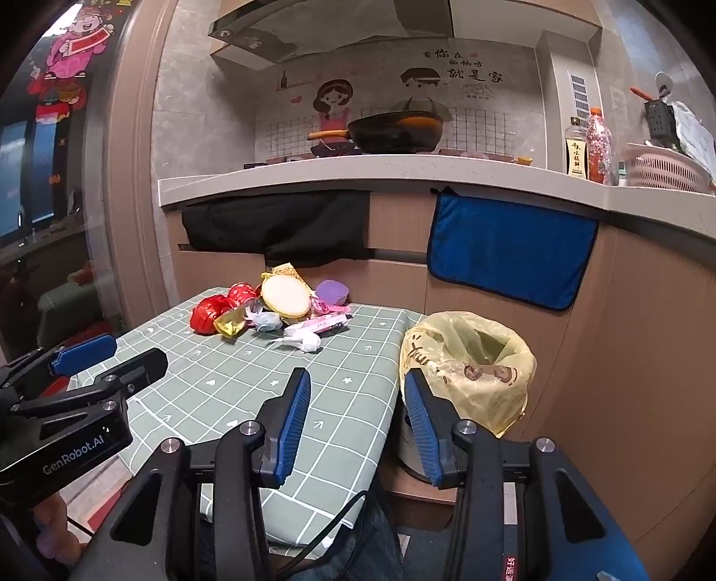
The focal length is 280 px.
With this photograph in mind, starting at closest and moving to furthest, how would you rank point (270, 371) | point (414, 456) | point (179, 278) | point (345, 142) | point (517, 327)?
point (270, 371)
point (414, 456)
point (517, 327)
point (179, 278)
point (345, 142)

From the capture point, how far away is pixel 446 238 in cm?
54.6

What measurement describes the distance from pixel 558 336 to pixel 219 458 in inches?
27.57

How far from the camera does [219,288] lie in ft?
2.596

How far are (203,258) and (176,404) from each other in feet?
2.146

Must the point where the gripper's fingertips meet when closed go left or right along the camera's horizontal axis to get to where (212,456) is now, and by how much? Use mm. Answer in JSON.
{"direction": "left", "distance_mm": 47}

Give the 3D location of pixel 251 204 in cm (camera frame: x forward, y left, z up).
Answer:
(67.5, 28.4, 26.9)

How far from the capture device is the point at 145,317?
0.839 metres

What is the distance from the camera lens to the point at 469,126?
87.0 cm

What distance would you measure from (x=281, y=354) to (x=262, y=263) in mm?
374

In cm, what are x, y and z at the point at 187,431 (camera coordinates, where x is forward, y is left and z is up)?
(27.8, 21.7, -16.5)

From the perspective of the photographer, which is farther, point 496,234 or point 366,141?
point 366,141

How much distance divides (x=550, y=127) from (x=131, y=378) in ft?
4.151

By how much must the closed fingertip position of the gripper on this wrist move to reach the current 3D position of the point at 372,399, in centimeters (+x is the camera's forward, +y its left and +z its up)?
(23.4, -2.2, -9.6)

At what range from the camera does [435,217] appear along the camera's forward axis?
537mm

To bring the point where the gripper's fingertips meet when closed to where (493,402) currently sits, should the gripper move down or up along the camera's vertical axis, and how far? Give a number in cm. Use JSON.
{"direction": "down", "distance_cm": 11.1}

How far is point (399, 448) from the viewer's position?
1.596ft

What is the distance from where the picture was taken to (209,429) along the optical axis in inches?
11.33

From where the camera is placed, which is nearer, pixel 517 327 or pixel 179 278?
pixel 517 327

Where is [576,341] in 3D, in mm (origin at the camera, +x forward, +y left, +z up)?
(511, -537, -94)

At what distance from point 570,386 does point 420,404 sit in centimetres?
69.7

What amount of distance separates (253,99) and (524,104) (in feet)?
4.275

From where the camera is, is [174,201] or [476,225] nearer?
[476,225]

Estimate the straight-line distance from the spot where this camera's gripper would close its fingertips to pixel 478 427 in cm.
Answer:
6.6

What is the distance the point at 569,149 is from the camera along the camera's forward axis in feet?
1.870

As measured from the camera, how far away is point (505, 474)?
63 mm

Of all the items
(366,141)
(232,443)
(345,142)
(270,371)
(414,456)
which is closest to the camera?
(232,443)
